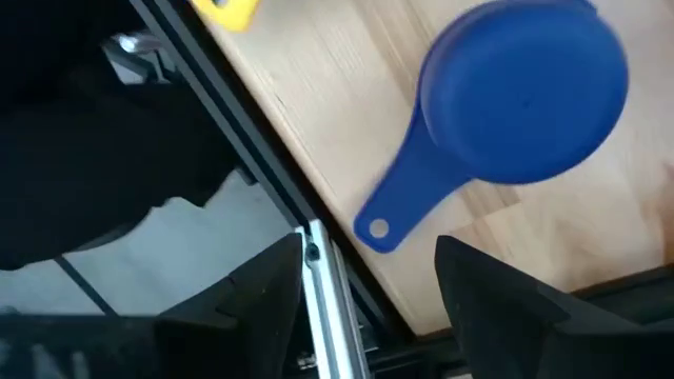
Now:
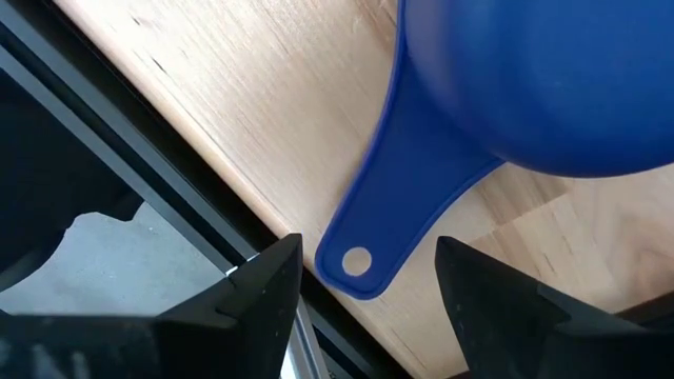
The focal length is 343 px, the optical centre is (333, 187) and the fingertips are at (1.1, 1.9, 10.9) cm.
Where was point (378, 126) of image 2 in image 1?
[400, 147]
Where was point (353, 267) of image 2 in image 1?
[376, 232]
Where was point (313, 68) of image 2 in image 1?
[365, 110]
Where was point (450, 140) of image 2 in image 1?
[443, 160]
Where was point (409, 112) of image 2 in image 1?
[419, 141]
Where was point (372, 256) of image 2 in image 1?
[389, 226]
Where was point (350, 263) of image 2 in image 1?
[374, 229]
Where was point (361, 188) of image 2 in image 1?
[386, 182]
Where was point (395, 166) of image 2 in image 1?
[408, 172]
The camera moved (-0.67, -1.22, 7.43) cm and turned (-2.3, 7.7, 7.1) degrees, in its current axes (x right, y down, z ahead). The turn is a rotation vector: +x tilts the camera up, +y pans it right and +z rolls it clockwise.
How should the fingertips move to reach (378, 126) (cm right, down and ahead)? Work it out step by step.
In image 1: (400, 147)
Lens distortion: small
Corrected for the turn = (400, 147) rotated by (2.3, -7.7, -7.1) degrees = (347, 129)
Shift in x = 347 - 378 = -31 px
Pixels from centre = 347 - 333 = 14 px
Depth = (focal length · move right - pixels from centre · move ahead) / shift = (343 · (-0.67) - 14 · 7.43) / (-31) = (-229.81 - 104.02) / (-31) = -333.83 / (-31) = 10.8 cm
Right of the camera = (x - centre x) · depth / focal length = (378 - 333) · 10.8 / 343 = 1.4 cm
Down from the camera = (y - centre y) · depth / focal length = (126 - 187) · 10.8 / 343 = -1.9 cm
From the fingertips = (right, down, depth) - fingertips = (1.4, -1.9, 10.8) - (1.1, 1.9, 10.9) = (0.3, -3.8, -0.1) cm
Between the fingers? no
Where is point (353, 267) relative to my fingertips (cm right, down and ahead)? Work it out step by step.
In image 1: (376, 232)
Lens distortion: small
Corrected for the turn = (376, 232) rotated by (2.3, -7.7, -7.1) degrees = (334, 215)
Shift in y = 215 - 267 = -52 px
Pixels from centre = 215 - 187 = 28 px
Depth = (focal length · move down - pixels from centre · move ahead) / shift = (343 · (-1.22) - 28 · 7.43) / (-52) = (-418.46 - 208.04) / (-52) = -626.5 / (-52) = 12.0 cm
Right of the camera = (x - centre x) · depth / focal length = (353 - 333) · 12.0 / 343 = 0.7 cm
Down from the camera = (y - centre y) · depth / focal length = (267 - 187) · 12.0 / 343 = 2.8 cm
From the fingertips = (right, down, depth) - fingertips = (0.7, 2.8, 12.0) - (1.1, 1.9, 10.9) = (-0.4, 0.9, 1.1) cm
Between the fingers? maybe
